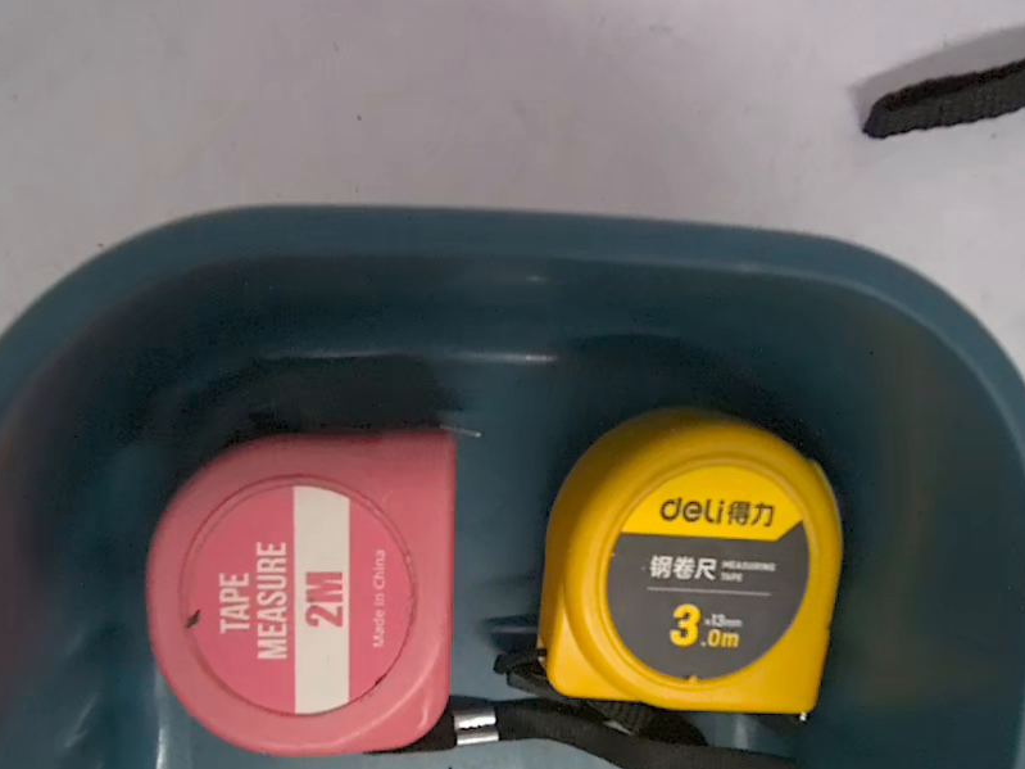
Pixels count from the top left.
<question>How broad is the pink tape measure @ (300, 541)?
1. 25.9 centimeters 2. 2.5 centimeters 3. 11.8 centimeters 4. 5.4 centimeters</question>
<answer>4.</answer>
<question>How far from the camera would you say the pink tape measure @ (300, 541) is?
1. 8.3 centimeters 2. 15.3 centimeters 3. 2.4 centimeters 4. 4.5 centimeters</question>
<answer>2.</answer>
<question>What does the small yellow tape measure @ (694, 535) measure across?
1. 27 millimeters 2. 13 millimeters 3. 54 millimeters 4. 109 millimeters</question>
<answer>3.</answer>
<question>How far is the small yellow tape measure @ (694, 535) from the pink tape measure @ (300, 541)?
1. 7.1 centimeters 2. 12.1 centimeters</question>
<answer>1.</answer>
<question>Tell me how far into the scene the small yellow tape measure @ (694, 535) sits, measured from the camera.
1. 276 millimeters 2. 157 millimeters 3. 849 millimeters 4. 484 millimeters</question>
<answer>2.</answer>
